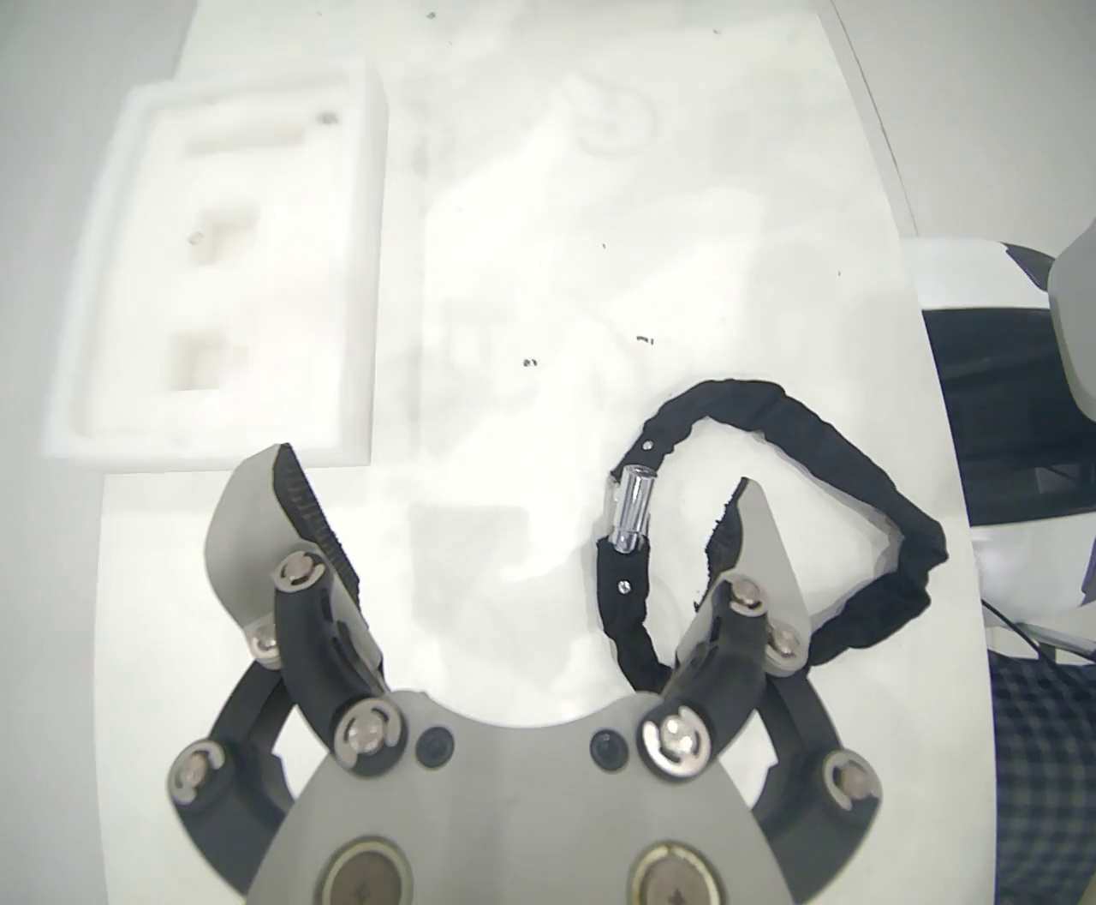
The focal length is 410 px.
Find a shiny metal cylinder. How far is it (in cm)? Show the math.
Location: (637, 479)
Endpoints: (625, 553), (640, 466)
Size in the image = sqrt((640 - 625)^2 + (553 - 466)^2) = 88 px
Actual size ≈ 5.0 cm
Distance from the camera = focal length * actual size / size in the image = 410 * 5.0 / 88 = 23.3 cm
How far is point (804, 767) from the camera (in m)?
0.07
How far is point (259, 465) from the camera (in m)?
0.10
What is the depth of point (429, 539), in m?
0.26
